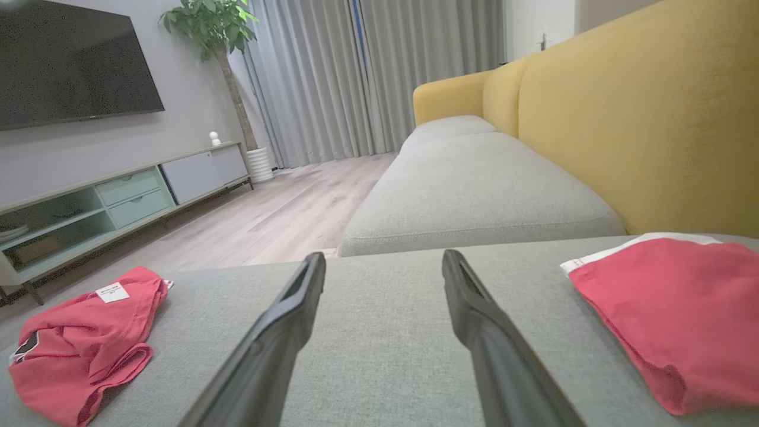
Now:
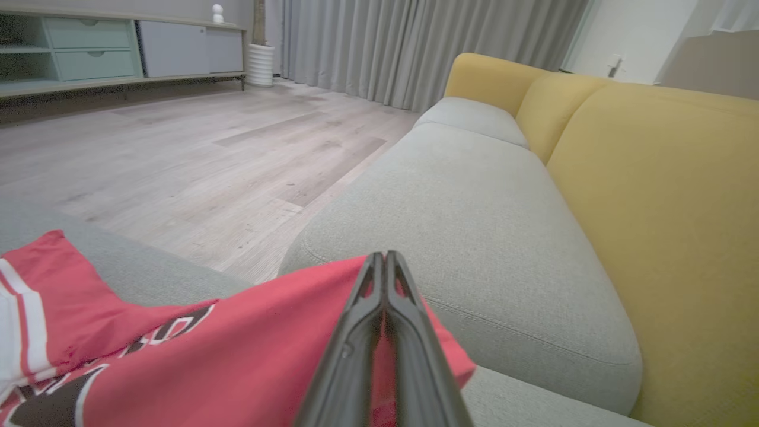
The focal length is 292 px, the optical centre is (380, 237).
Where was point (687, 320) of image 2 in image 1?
[630, 171]
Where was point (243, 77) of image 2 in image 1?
[249, 179]
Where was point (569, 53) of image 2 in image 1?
[505, 47]
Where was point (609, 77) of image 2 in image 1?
[542, 50]
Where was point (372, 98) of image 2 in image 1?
[358, 154]
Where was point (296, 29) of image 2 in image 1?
[278, 127]
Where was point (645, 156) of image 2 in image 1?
[568, 89]
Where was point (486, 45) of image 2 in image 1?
[435, 72]
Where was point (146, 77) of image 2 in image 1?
[177, 205]
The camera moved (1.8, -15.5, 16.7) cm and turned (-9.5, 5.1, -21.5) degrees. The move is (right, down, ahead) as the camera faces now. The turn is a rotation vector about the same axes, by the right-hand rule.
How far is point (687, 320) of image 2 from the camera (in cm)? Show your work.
Same point in image 1: (630, 171)
Lens distortion: too large to triangulate
Depth by eye ≈ 38.5 cm
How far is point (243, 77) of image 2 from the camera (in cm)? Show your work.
Same point in image 1: (249, 179)
Lens distortion: small
With the camera's turn undone = (249, 179) rotated by (9.5, -5.1, 21.5) degrees = (251, 69)
Disparity in x = 251 - 243 = 8 px, too small to triangulate
Depth by eye ≈ 258.0 cm
